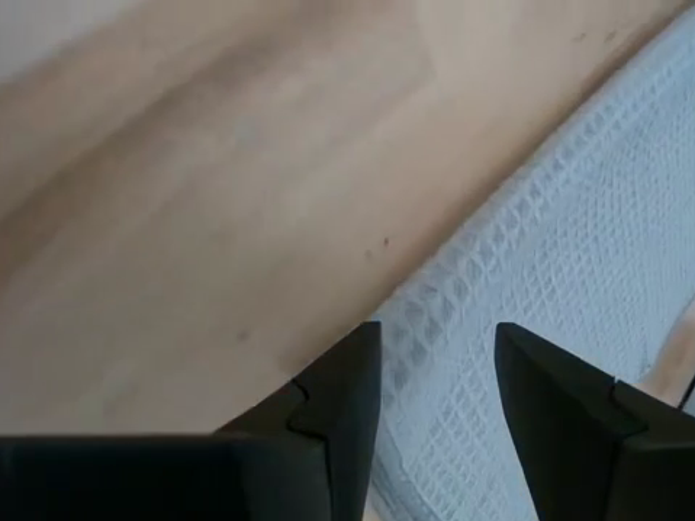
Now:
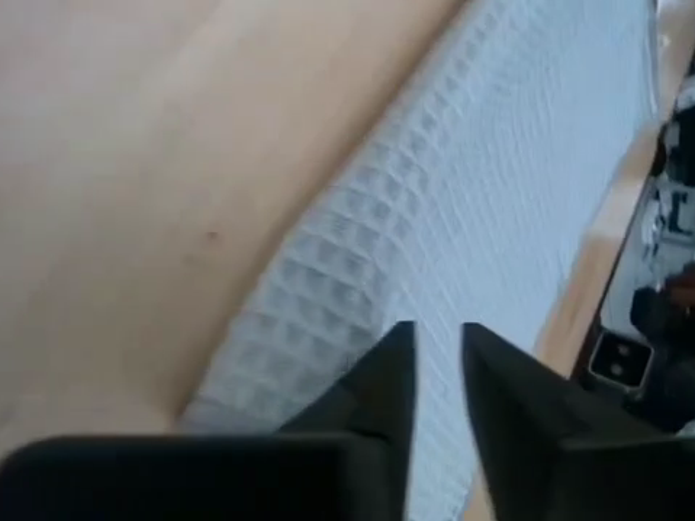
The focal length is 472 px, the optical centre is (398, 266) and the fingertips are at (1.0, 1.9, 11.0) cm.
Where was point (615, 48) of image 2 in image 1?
out of view
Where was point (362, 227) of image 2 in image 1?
[471, 260]
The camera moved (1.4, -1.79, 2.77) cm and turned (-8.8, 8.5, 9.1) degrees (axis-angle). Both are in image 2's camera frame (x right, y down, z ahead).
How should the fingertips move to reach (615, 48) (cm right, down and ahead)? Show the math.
In image 1: out of view, so can't triangulate
Estimated depth ≈ 27.8 cm
Right of the camera ≈ 13.0 cm
Down from the camera ≈ -13.0 cm
From the fingertips = (right, down, depth) - fingertips = (13.0, -13.0, 27.8) - (1.0, 1.9, 11.0) = (12.0, -14.9, 16.8) cm
Between the fingers? no
